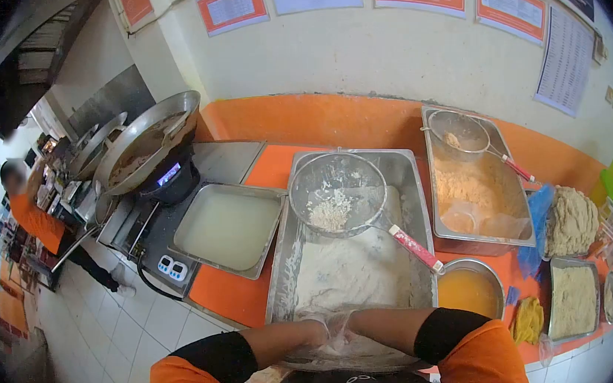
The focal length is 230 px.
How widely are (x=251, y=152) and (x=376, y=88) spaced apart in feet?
1.900

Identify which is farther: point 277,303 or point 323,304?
point 323,304

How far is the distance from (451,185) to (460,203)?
131 millimetres

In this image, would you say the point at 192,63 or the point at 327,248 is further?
the point at 192,63

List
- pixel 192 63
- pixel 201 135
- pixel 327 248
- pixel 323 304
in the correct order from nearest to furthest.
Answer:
pixel 323 304
pixel 327 248
pixel 192 63
pixel 201 135

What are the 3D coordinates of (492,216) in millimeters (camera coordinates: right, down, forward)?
(586, 74, 534)

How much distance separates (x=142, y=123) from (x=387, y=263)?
1.119 meters

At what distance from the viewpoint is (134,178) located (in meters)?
0.513

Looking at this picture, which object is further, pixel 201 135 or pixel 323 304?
pixel 201 135

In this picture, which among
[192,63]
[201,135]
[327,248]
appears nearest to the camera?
[327,248]

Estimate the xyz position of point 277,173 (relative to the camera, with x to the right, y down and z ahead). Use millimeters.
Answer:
(-107, -66, 828)

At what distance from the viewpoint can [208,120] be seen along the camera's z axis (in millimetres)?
1154

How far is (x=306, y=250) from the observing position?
60.2cm

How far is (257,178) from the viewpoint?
82.2cm

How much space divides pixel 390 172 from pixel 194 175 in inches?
30.35

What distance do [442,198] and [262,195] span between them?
1.811ft

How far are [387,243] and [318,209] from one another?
209 millimetres

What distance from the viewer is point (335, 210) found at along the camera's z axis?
58.2 centimetres

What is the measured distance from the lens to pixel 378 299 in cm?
48.6

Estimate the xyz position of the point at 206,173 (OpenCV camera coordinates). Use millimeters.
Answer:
(-430, -81, 912)

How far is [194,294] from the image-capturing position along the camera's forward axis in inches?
21.93

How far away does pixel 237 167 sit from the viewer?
906mm

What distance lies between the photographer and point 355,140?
1.014 meters
